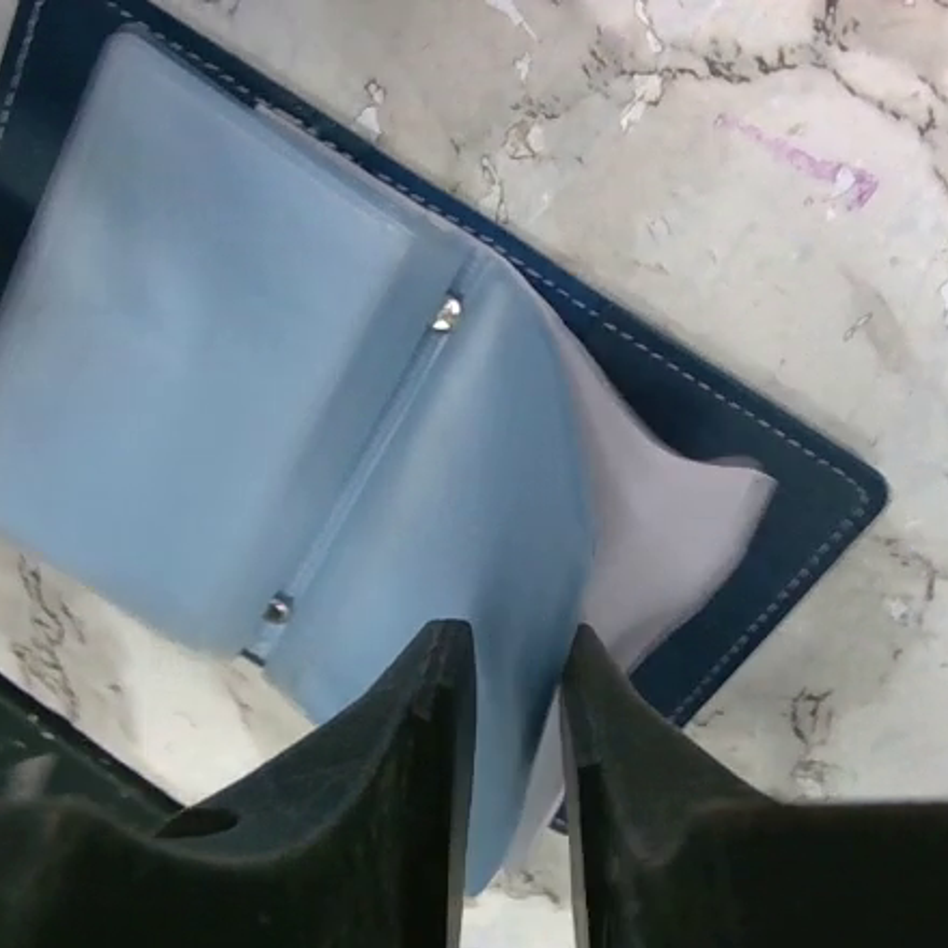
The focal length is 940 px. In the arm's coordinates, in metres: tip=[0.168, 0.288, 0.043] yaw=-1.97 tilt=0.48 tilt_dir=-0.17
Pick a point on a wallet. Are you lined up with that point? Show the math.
Wallet: pixel (279, 399)
Spot straight below the gripper: (524, 609)
Gap right in the image ~ -0.042 m
Gap up in the image ~ 0.033 m
Image right, in the arm's axes = (cos(yaw), sin(yaw)) = (cos(-1.97), sin(-1.97)) = (-0.389, -0.921)
Image up, in the arm's axes = (-sin(yaw), cos(yaw)) = (0.921, -0.389)
Move = gap right * image right + gap up * image up = -0.042 * (-0.389, -0.921) + 0.033 * (0.921, -0.389) = (0.047, 0.026) m
Goal = tip + move = (0.168, 0.288) + (0.047, 0.026) = (0.215, 0.314) m
Distance to move = sqrt(0.047**2 + 0.026**2) = 0.054 m
Lined up (within 0.02 m)? 0.054 >= 0.02, so no
